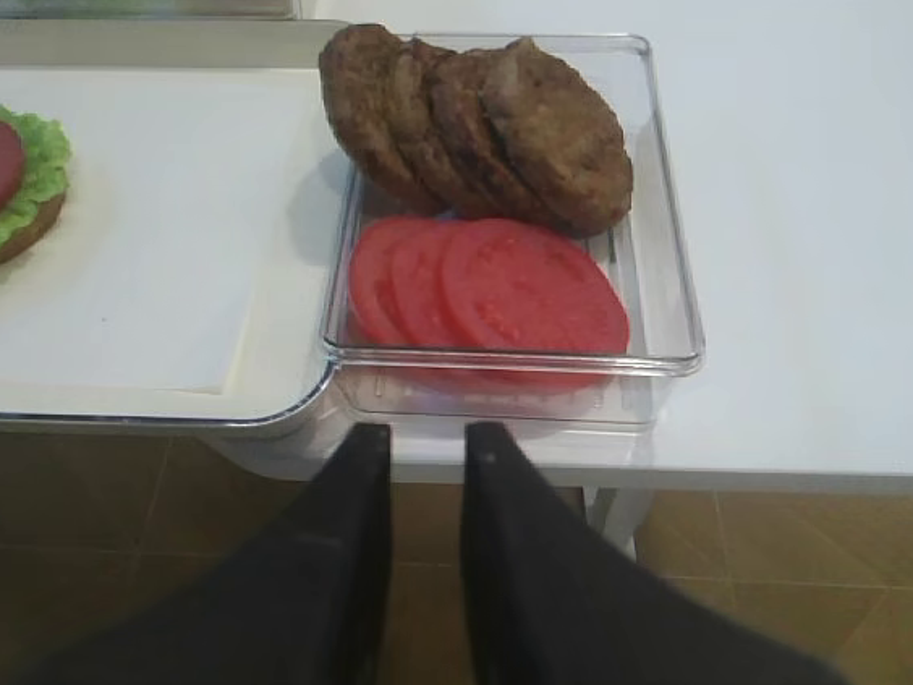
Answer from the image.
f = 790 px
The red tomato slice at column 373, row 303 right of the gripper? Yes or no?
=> no
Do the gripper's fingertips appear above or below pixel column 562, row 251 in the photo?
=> below
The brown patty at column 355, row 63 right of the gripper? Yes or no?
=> no
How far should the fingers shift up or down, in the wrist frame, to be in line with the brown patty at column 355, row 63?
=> up by 4.5 cm
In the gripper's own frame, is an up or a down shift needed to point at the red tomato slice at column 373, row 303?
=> down
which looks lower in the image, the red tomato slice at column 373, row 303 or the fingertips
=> the fingertips
